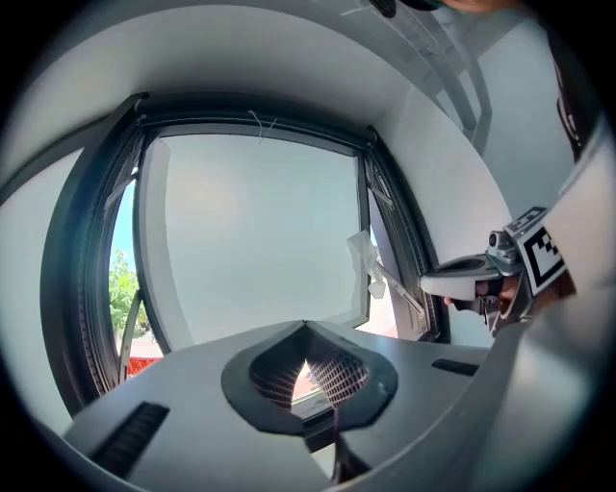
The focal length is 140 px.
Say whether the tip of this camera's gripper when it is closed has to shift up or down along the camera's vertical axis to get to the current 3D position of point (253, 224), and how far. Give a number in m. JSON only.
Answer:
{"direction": "up", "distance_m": 0.118}

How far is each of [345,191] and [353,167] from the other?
0.447ft

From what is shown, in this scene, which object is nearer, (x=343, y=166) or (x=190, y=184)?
(x=190, y=184)

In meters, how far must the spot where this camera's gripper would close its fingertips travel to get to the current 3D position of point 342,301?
0.518

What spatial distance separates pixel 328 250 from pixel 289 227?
0.569 ft

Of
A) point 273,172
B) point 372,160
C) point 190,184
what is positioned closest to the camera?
point 190,184

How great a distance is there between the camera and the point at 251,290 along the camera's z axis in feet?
1.389

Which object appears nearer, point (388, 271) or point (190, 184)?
point (190, 184)

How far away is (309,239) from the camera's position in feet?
1.655

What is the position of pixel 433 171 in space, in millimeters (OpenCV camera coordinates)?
(408, -241, 353)

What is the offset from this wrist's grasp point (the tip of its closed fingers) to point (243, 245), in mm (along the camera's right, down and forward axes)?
(-201, -53, 300)

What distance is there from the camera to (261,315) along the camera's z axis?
1.431 feet

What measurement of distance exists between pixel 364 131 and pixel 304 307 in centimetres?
72.8

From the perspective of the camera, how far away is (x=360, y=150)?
1.686ft

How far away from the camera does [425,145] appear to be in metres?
0.352

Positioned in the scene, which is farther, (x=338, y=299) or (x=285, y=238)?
(x=338, y=299)

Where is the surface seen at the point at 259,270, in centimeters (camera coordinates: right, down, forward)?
(-15.0, 7.8, 43.3)

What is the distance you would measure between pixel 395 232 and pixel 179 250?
2.326ft

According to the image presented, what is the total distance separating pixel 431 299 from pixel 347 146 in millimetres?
615

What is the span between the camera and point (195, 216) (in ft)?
1.138

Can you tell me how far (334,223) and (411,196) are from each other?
0.987 ft

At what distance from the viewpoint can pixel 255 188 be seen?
1.376 ft

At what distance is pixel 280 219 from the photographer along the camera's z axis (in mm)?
458

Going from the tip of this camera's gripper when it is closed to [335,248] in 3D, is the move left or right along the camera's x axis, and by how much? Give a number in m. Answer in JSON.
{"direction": "right", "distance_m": 0.098}

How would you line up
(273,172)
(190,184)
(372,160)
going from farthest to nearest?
(372,160) > (273,172) > (190,184)

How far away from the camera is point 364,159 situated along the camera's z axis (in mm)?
548

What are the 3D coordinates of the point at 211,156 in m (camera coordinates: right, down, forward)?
(-0.293, -0.273, 0.352)
